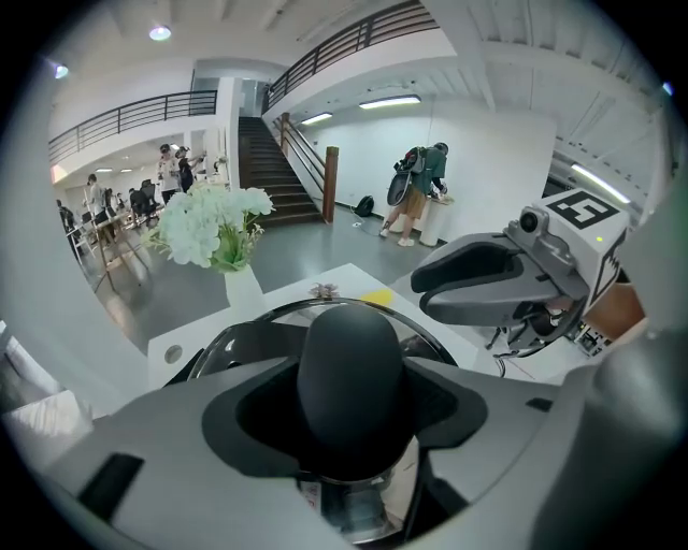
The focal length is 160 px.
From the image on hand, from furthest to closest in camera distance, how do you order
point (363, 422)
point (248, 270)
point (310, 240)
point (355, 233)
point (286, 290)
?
point (355, 233) → point (310, 240) → point (286, 290) → point (248, 270) → point (363, 422)

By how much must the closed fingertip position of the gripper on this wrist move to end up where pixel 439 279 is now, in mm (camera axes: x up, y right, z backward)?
(52, 74, -24)

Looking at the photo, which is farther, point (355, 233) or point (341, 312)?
point (355, 233)

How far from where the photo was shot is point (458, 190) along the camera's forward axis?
2115 mm

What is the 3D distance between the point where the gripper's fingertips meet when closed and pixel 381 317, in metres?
0.031

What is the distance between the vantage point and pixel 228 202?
0.542 feet

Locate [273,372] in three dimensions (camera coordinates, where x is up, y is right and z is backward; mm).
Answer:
(-52, -41, -79)

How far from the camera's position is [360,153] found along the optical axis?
10.240 feet

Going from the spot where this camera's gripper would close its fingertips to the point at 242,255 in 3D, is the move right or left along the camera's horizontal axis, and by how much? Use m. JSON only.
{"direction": "left", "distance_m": 0.179}

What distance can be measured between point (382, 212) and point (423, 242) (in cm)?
124.8

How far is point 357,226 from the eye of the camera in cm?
278.5

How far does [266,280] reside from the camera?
142.5cm

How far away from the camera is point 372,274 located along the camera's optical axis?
5.388ft

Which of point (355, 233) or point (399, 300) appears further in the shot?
point (355, 233)

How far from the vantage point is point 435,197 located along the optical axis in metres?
2.067

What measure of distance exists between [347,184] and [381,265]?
2.919 meters

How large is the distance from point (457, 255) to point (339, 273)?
0.556m

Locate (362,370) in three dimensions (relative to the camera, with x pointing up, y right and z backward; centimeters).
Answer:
(-5.5, 1.0, -8.9)

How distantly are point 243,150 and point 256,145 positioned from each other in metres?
2.284

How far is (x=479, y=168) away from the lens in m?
1.748

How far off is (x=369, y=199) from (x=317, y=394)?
3723mm

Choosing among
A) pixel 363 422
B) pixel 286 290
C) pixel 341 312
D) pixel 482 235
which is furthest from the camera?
pixel 286 290

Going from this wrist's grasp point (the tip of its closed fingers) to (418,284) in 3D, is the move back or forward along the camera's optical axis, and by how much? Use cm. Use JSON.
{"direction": "forward", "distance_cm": 2.7}

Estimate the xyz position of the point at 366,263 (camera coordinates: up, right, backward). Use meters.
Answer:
(0.163, 0.216, -1.803)

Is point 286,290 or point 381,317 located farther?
point 286,290

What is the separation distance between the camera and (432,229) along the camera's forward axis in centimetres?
231.3

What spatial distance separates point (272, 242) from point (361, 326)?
218.4cm
